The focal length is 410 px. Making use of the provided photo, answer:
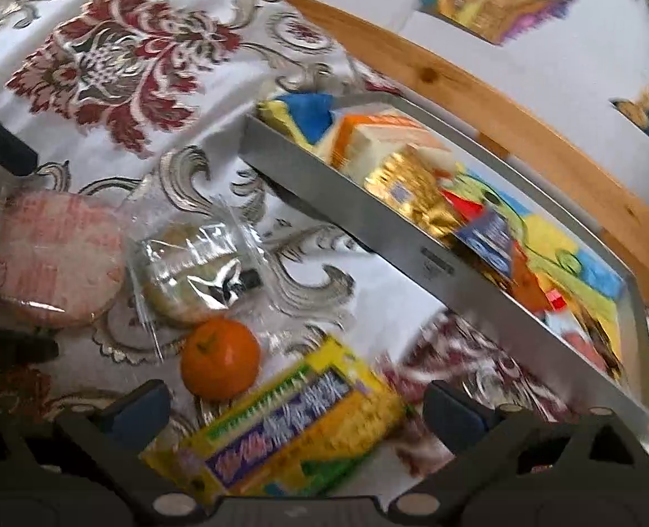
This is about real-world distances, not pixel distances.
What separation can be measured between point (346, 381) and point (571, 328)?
17.1 cm

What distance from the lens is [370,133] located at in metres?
0.26

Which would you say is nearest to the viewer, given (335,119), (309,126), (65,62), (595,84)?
(65,62)

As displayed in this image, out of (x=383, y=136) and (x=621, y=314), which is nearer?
(x=383, y=136)

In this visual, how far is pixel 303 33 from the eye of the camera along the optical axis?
361 mm

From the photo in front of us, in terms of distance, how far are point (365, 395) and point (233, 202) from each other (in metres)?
0.16

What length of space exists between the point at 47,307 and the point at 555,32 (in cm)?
58.9

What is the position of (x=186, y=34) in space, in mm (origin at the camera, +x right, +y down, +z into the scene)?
(-107, -186, 283)

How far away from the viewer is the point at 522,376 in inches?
8.52

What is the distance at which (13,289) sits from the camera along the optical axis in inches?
5.79

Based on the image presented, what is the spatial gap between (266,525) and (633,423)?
0.25m

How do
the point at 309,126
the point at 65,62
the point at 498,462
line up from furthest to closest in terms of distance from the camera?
the point at 309,126 > the point at 65,62 > the point at 498,462

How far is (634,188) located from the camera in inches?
16.40

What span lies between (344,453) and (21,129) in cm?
25.7

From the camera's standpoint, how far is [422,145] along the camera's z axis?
287 mm

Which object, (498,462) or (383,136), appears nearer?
(498,462)

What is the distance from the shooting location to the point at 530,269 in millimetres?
296

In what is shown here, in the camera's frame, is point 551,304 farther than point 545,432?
Yes

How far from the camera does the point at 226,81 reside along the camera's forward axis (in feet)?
0.95

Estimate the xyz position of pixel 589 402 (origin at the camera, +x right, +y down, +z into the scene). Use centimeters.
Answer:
(16.4, 8.2, 20.5)

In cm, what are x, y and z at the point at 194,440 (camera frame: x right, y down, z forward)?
(-5.2, 7.2, 15.1)

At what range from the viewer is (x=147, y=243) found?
19.7cm

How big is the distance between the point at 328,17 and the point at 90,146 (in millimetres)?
382
